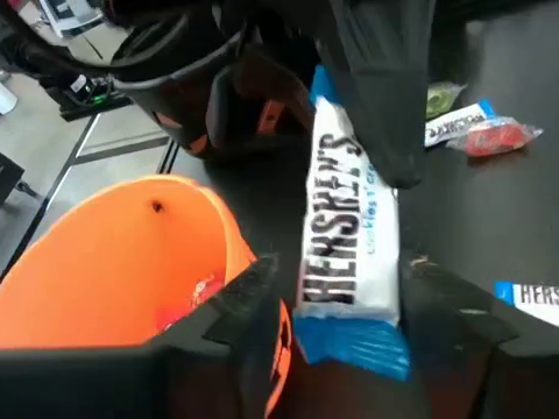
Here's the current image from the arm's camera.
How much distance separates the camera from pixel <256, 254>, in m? About 0.35 meters
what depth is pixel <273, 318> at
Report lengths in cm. About 9 centimeters
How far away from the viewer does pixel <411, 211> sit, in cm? About 32 centimeters
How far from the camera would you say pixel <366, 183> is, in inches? About 4 inches
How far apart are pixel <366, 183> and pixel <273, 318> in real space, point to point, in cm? About 5 centimeters
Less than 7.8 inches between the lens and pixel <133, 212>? No
